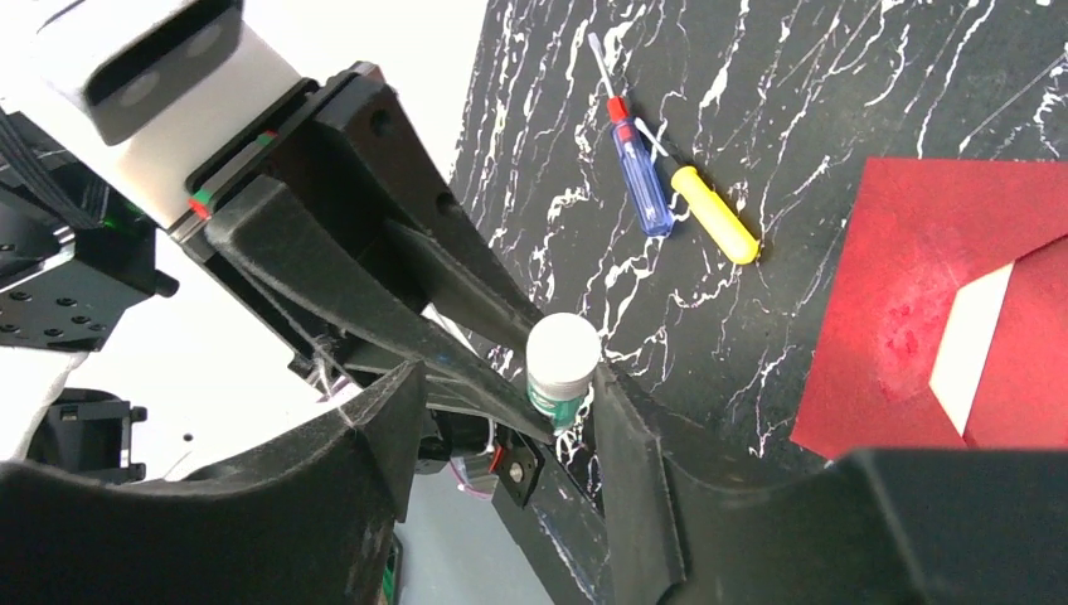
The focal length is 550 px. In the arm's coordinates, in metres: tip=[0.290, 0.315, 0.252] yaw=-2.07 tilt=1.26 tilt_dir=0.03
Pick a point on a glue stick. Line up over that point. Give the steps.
Glue stick: at (566, 340)
Going straight down, the gripper lands at: (531, 372)
Error right in the picture ≈ 0.009 m
Error up in the picture ≈ 0.008 m
Picture right, in the arm's axes = (cos(yaw), sin(yaw)) = (cos(-2.07), sin(-2.07)) = (-0.479, -0.878)
Picture up, in the arm's axes = (-sin(yaw), cos(yaw)) = (0.878, -0.479)
Move = error right × picture right + error up × picture up = 0.009 × (-0.479, -0.878) + 0.008 × (0.878, -0.479) = (0.003, -0.012) m
Target = tip + move = (0.290, 0.315) + (0.003, -0.012) = (0.293, 0.303) m
Distance to move = √(0.003² + (-0.012)²) = 0.012 m
Lined up before the move (within 0.02 m)? 0.012 < 0.02, so yes
